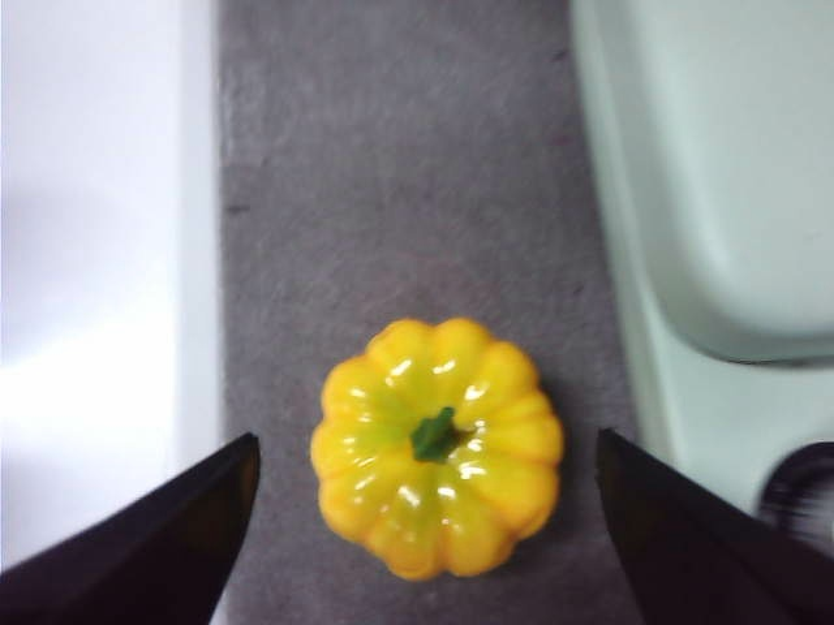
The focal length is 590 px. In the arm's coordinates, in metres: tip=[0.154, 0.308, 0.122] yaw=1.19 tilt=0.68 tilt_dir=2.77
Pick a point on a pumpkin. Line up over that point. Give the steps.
Pumpkin: at (438, 445)
Where the gripper would land: (429, 462)
Offset right in the image ≈ 0.003 m
Offset up in the image ≈ 0.004 m
Image right, in the arm's axes = (cos(yaw), sin(yaw)) = (cos(1.19), sin(1.19)) = (0.372, 0.928)
Image up, in the arm's axes = (-sin(yaw), cos(yaw)) = (-0.928, 0.372)
Move = offset right × image right + offset up × image up = 0.003 × (0.372, 0.928) + 0.004 × (-0.928, 0.372) = (-0.003, 0.004) m
New position = tip + move = (0.154, 0.308) + (-0.003, 0.004) = (0.151, 0.312) m
Length of the move = √((-0.003)² + 0.004²) = 0.005 m
Lined up to begin with (within 0.02 m)? 0.005 < 0.02, so yes
